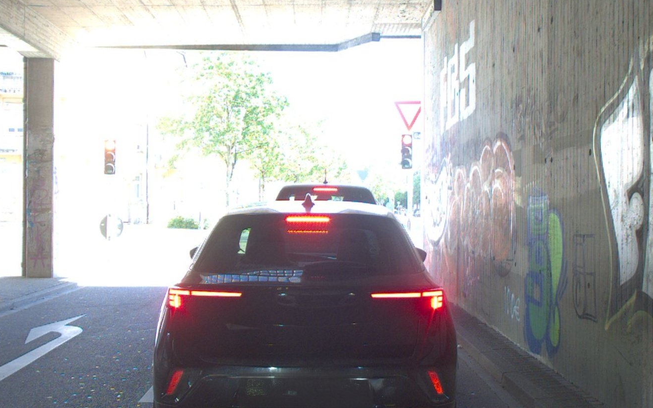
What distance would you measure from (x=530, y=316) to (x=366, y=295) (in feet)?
14.1

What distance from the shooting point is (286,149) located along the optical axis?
2419 inches

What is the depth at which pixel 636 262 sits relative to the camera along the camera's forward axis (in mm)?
5461

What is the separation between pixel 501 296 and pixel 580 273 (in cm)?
279

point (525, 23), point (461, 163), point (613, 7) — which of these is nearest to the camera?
point (613, 7)

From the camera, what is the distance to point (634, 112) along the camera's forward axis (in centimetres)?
554

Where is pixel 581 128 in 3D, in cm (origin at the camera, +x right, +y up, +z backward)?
(210, 60, -659)

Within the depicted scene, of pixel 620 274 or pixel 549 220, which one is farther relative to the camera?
pixel 549 220

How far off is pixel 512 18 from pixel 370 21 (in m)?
6.79

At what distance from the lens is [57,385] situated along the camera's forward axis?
682 centimetres

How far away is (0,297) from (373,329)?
9.49 meters

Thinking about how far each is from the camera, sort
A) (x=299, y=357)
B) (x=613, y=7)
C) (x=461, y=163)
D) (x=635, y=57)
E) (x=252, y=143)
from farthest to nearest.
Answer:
1. (x=252, y=143)
2. (x=461, y=163)
3. (x=613, y=7)
4. (x=635, y=57)
5. (x=299, y=357)

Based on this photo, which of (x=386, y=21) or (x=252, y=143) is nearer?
(x=386, y=21)

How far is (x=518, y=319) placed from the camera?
340 inches

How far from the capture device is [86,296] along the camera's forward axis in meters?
13.4

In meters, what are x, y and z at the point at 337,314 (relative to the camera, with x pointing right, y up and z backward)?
(0.06, -0.56, -4.25)

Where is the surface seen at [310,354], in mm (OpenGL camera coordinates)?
(-85, -755, -4243)

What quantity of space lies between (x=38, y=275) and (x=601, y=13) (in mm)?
12290

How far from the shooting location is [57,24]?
15173 mm

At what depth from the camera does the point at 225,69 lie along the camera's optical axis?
5477 centimetres

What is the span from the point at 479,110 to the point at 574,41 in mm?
3809

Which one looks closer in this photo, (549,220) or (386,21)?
(549,220)

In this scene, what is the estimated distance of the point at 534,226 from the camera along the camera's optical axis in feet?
26.2
